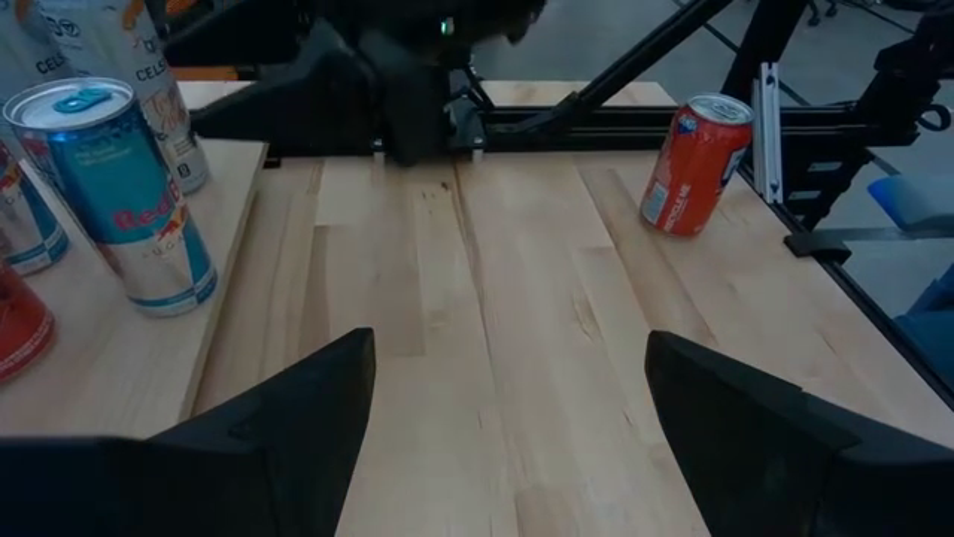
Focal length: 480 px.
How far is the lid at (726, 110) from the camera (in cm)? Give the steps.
Real size ≈ 5.2 cm
Edges: (689, 101), (752, 117)
Apparent size = sqrt((752 - 689)^2 + (117 - 101)^2) = 65 px
Depth = focal length * real size / apparent size = 480 * 5.2 / 65 = 38.4 cm
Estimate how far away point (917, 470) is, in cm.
5.0
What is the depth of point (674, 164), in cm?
42.5
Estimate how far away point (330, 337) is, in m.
0.361
